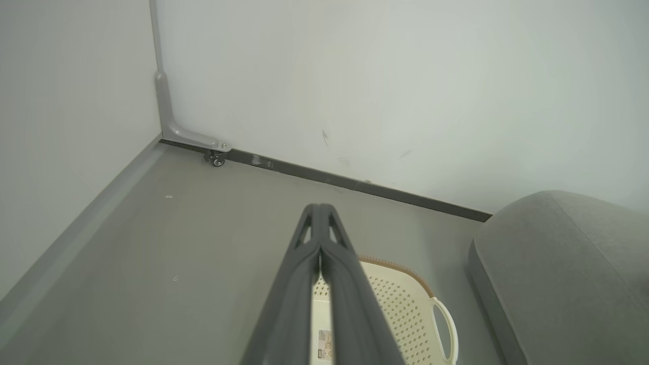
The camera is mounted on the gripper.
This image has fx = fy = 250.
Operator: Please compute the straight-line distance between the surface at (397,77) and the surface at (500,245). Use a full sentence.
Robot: As the crow flies, the surface at (397,77) to the surface at (500,245) is 535 millimeters.
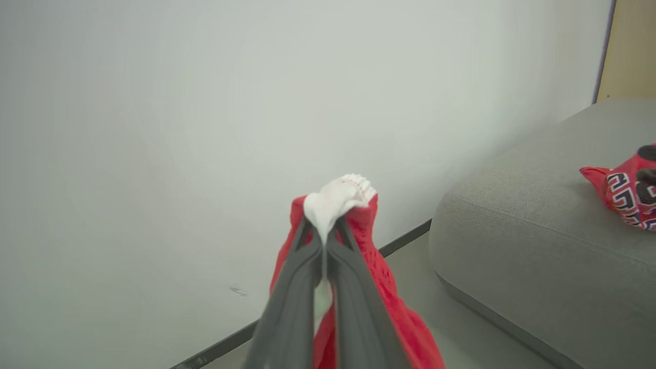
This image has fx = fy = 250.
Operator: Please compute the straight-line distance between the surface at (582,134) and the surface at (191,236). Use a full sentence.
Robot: As the crow flies, the surface at (582,134) to the surface at (191,236) is 1100 millimeters.
